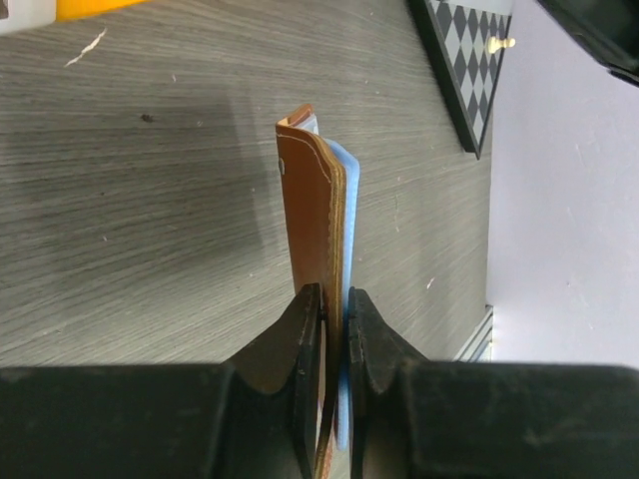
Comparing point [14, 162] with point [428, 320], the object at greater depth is point [428, 320].
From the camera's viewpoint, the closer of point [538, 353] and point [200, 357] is point [200, 357].
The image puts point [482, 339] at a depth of 78.2 centimeters.
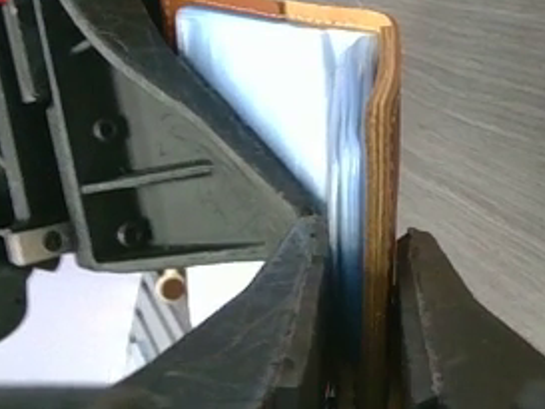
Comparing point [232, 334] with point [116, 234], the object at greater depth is point [116, 234].
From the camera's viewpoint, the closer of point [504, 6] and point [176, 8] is point [176, 8].
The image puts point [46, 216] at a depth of 25.6 centimeters.
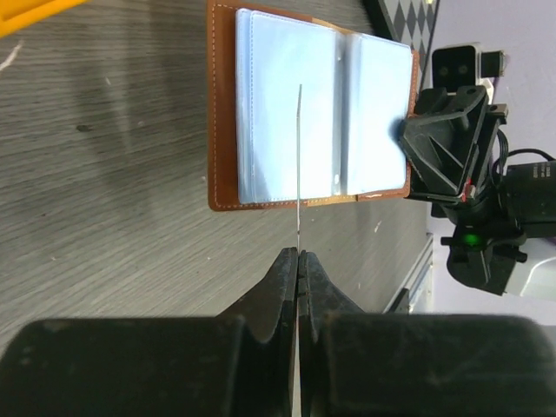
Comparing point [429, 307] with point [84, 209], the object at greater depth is point [429, 307].
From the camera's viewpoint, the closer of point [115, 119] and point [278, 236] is point [115, 119].
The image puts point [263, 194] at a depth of 19.6 centimeters.
